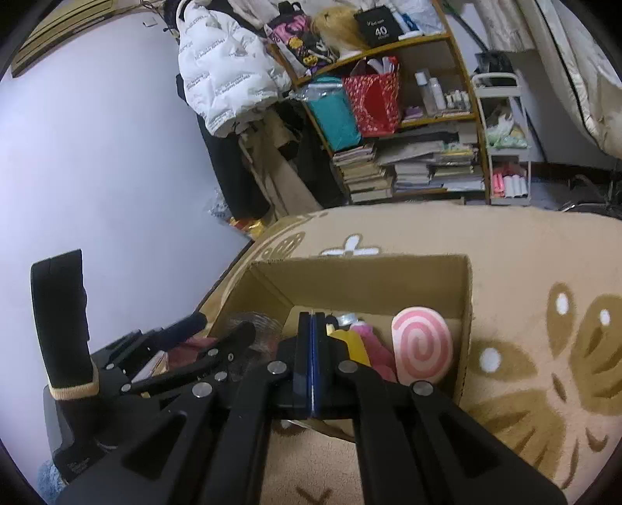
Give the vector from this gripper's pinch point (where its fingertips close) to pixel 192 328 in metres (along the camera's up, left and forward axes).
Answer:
(-0.027, 0.108, 0.062)

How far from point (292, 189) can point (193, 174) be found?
541 mm

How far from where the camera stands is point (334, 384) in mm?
76

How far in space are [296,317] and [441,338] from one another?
8.31 inches

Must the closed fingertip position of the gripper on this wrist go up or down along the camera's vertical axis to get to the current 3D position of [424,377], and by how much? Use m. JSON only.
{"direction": "down", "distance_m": 0.060}

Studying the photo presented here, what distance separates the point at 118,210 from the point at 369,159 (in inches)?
46.41

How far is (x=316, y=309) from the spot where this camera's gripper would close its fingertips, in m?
0.208

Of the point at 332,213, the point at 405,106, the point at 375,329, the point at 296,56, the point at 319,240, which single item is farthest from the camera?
the point at 405,106

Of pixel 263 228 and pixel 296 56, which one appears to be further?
pixel 263 228

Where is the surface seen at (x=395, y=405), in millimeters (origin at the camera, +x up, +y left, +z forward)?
(-48, -28, 64)

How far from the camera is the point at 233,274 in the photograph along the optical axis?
57.1cm

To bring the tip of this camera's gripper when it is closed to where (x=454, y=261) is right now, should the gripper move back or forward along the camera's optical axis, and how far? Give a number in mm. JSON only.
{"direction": "forward", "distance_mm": 36}

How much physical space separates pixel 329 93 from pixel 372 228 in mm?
677

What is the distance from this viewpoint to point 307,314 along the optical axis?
119 millimetres

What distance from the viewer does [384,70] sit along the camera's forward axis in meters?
0.608

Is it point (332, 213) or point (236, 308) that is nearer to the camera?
point (236, 308)

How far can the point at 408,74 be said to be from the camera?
2.383 ft

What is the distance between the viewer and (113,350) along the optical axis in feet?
0.434

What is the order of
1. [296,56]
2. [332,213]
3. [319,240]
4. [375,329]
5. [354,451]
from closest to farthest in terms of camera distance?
1. [354,451]
2. [375,329]
3. [319,240]
4. [332,213]
5. [296,56]

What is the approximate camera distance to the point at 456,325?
21.9 centimetres

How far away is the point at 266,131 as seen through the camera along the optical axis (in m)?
0.981

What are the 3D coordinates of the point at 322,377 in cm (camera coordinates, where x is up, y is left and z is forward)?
(-4.3, -0.4, 7.8)

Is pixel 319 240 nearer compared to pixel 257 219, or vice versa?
pixel 319 240

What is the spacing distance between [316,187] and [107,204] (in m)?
1.051

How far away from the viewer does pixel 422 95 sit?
0.718 metres

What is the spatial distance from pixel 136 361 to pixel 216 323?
0.118 m

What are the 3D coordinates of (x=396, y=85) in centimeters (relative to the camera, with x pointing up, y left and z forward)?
(61.7, -30.8, 65.3)
